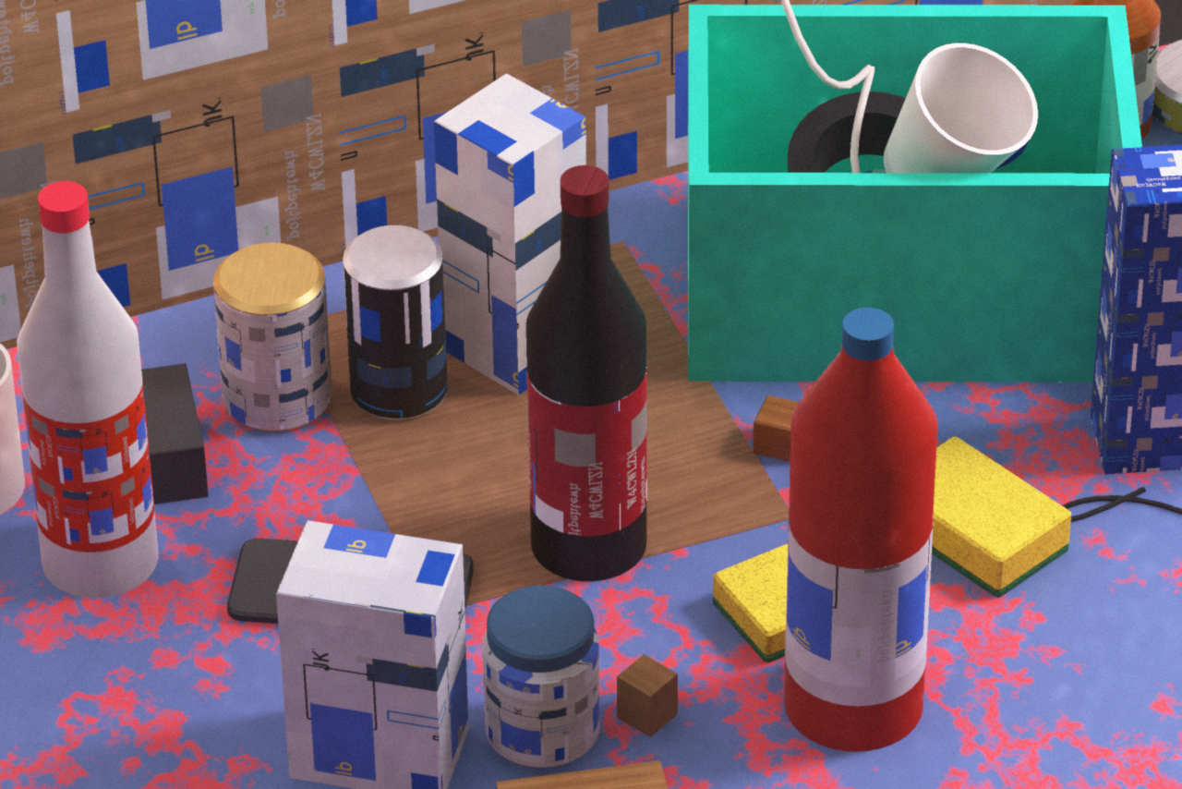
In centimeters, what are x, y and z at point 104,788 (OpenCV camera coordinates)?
(-30.1, 24.4, 294.2)

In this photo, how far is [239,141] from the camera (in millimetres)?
3682

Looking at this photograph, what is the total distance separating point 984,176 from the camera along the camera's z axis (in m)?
3.122

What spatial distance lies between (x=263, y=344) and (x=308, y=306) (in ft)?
0.130

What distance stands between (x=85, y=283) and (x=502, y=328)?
36.2cm

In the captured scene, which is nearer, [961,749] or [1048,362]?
[961,749]

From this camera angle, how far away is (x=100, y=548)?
304.5 centimetres

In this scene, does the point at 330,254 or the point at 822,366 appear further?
the point at 330,254

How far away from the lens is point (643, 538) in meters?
3.088

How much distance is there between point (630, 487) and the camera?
9.977 ft

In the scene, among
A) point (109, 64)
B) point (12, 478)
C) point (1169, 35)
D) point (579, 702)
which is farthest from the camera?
point (1169, 35)

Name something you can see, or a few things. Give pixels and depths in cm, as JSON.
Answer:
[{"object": "box", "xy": [174, 435], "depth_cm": 312.4}, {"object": "sponge", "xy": [993, 520], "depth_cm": 307.0}]

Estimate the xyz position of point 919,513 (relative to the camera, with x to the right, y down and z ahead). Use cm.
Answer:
(19.7, 7.1, 284.9)

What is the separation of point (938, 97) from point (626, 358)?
34.7 centimetres

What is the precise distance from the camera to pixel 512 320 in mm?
3179

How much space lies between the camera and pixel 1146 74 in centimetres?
338.9

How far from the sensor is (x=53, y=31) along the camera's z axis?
3.548 m

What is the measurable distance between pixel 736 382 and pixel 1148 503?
11.72 inches
